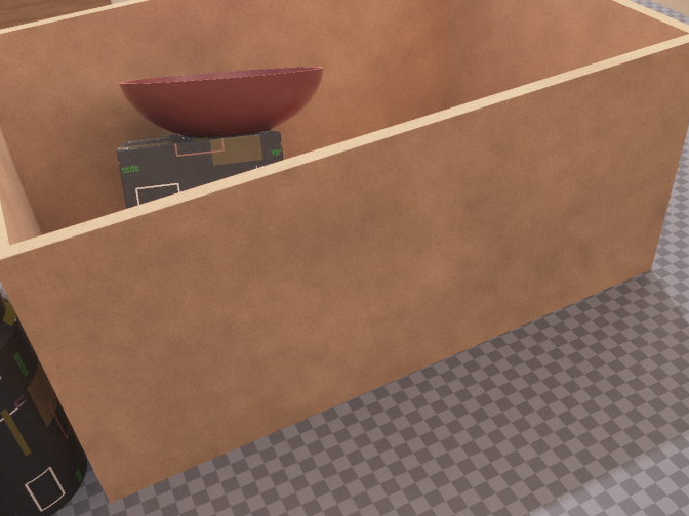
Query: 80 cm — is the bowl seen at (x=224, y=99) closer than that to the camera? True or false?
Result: True
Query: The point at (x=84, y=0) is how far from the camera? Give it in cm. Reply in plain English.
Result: The camera depth at the point at (x=84, y=0) is 214.0 cm.
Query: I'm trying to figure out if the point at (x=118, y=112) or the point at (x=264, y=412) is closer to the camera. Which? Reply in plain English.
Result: Of the point at (x=118, y=112) and the point at (x=264, y=412), the shallower in depth is the point at (x=264, y=412).
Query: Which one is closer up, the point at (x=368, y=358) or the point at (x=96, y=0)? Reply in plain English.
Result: When the point at (x=368, y=358) and the point at (x=96, y=0) are compared by distance to the camera, the closer is the point at (x=368, y=358).
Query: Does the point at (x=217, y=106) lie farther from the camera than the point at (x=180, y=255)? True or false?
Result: True
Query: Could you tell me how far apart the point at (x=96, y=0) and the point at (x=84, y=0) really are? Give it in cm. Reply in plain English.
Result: From the point at (x=96, y=0) to the point at (x=84, y=0) it is 3.5 cm.
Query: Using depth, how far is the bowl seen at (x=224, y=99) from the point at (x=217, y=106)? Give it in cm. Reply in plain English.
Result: The vector from the bowl seen at (x=224, y=99) to the point at (x=217, y=106) has a length of 0.6 cm.
